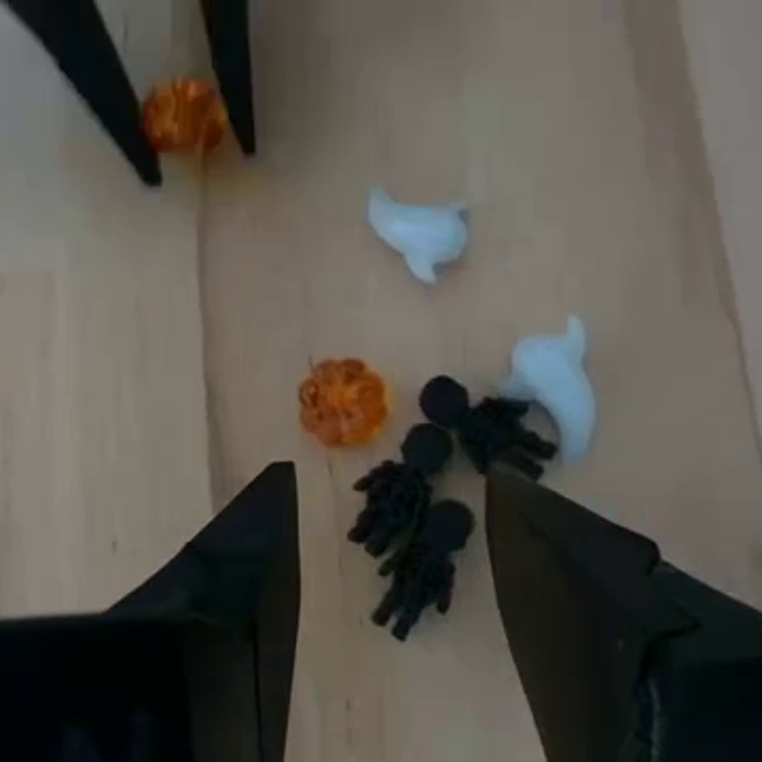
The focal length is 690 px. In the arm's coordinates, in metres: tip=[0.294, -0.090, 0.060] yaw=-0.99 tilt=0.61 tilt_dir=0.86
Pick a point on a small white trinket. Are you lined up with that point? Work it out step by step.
Small white trinket: at (422, 231)
Where the gripper would land, going straight down: (455, 520)
Gap right in the picture ≈ -0.006 m
Gap up in the picture ≈ 0.071 m
Picture right, in the arm's axes = (cos(yaw), sin(yaw)) = (cos(-0.99), sin(-0.99)) = (0.549, -0.836)
Picture up, in the arm's axes = (-sin(yaw), cos(yaw)) = (0.836, 0.549)
Move = gap right × picture right + gap up × picture up = -0.006 × (0.549, -0.836) + 0.071 × (0.836, 0.549) = (0.056, 0.044) m
Goal = tip + move = (0.294, -0.090) + (0.056, 0.044) = (0.350, -0.046) m
Distance to move = √(0.056² + 0.044²) = 0.071 m
Lined up (within 0.02 m)? 0.071 ≥ 0.02, so no
